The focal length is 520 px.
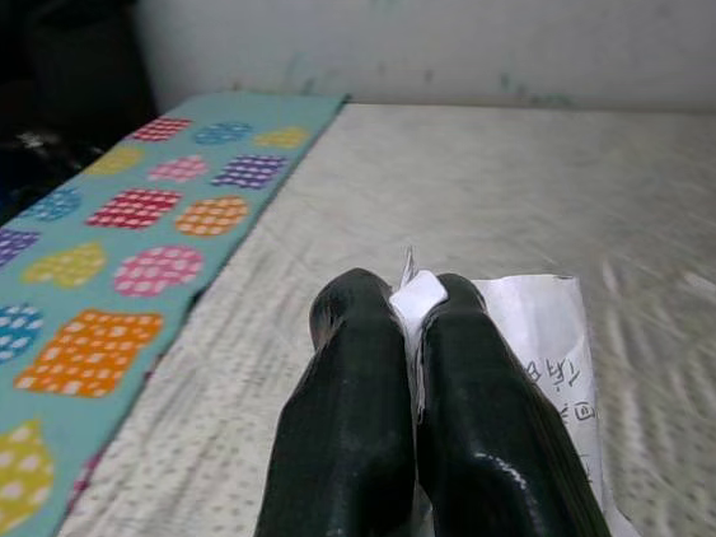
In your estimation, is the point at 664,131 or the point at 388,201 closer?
the point at 388,201

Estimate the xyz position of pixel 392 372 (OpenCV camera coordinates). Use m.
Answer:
(0.004, 0.013, 0.067)

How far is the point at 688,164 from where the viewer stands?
96.7cm

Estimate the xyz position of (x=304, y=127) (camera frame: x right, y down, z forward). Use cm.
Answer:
(-12.5, -32.5, 120.2)

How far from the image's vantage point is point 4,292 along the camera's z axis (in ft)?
2.51

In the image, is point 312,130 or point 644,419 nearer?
point 644,419

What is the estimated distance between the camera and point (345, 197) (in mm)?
937

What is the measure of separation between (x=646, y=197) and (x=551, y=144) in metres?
0.25

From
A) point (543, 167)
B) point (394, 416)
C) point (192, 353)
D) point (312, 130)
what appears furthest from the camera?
point (312, 130)

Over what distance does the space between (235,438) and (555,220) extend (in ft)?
1.95

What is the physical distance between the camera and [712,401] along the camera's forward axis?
53.7cm

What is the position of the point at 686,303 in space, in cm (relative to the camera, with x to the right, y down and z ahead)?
(42.0, 4.5, 66.2)

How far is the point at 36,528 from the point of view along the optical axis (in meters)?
0.47

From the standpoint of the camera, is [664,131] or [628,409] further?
[664,131]

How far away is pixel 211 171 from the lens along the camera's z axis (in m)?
1.05

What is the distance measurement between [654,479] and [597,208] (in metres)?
0.51

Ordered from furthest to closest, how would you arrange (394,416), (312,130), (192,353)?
(312,130)
(192,353)
(394,416)

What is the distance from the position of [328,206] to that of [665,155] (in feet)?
2.17

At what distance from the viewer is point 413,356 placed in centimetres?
8.1

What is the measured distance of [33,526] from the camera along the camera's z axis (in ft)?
1.54

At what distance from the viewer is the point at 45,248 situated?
0.85 meters

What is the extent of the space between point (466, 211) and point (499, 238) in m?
0.09

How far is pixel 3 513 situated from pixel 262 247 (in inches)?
18.30
